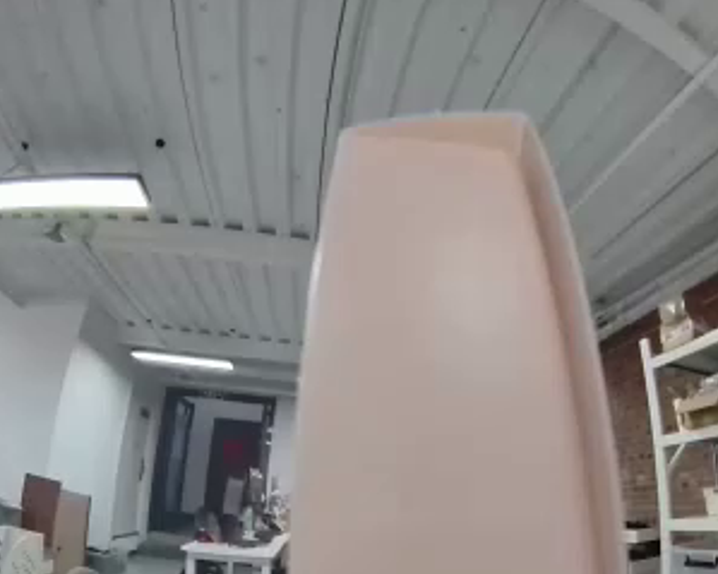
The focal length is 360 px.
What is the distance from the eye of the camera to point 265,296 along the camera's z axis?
3607 millimetres

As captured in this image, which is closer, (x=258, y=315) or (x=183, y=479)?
(x=258, y=315)

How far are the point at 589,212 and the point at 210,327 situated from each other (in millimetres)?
4057

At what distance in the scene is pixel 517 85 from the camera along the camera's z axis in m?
1.61

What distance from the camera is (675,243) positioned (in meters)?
2.13

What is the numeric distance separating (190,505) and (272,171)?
16.582ft

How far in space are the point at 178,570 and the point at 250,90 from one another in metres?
5.08

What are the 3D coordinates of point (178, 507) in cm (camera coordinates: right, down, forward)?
(-293.1, 313.0, 476.9)

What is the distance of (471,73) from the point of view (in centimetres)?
162.0

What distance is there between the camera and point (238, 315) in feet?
13.17

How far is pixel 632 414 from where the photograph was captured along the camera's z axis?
2183mm

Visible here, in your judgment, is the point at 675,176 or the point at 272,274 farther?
the point at 272,274

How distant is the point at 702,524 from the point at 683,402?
612mm

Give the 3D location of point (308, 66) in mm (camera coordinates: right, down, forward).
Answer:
(-265, -1046, 1722)

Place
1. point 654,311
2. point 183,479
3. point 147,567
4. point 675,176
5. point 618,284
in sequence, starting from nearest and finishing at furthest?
point 675,176, point 654,311, point 618,284, point 147,567, point 183,479

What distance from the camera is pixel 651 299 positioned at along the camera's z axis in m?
2.24

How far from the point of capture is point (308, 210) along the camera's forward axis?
2568mm

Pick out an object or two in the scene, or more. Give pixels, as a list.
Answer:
- folder (459,481)
